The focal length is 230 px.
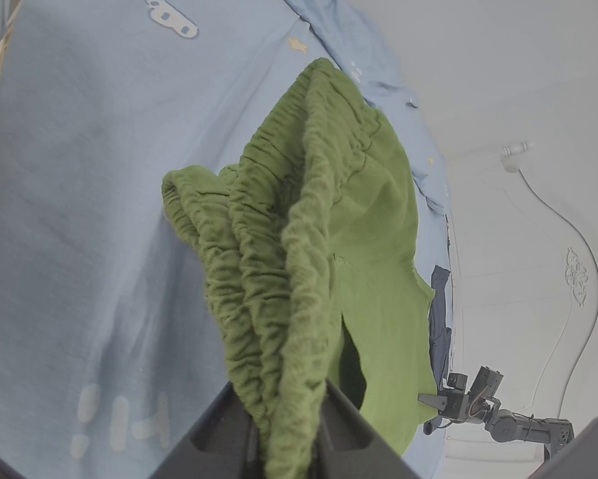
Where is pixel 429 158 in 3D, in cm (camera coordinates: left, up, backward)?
(-38.2, 23.5, -61.4)

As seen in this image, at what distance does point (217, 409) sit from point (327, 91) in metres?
0.11

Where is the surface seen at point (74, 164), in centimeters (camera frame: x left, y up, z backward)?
(9.7, 3.3, -7.2)

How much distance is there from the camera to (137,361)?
0.08 m

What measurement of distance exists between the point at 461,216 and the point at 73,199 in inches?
51.49

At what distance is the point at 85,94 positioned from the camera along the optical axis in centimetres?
7.6

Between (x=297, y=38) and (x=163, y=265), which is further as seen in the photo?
(x=297, y=38)

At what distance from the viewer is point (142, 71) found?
0.331 ft

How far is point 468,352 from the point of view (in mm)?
763

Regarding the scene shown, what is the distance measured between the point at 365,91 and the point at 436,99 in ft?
4.24

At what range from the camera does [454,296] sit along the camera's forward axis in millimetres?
899

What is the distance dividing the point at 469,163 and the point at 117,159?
147.5 centimetres

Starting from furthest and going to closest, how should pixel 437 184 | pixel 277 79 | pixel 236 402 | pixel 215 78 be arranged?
pixel 437 184
pixel 277 79
pixel 215 78
pixel 236 402

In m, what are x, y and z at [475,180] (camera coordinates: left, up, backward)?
(-0.917, 0.303, -1.030)

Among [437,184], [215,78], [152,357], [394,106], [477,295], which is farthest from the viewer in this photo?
[477,295]

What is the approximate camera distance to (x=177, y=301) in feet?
0.33

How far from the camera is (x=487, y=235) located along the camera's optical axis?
2.953ft

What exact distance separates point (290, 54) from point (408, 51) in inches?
52.44

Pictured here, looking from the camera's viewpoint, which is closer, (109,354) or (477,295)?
(109,354)

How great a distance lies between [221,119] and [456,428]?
3.797 feet

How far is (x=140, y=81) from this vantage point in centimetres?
9.9

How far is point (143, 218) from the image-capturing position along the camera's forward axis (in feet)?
0.31

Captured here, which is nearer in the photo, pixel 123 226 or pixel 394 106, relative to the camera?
pixel 123 226
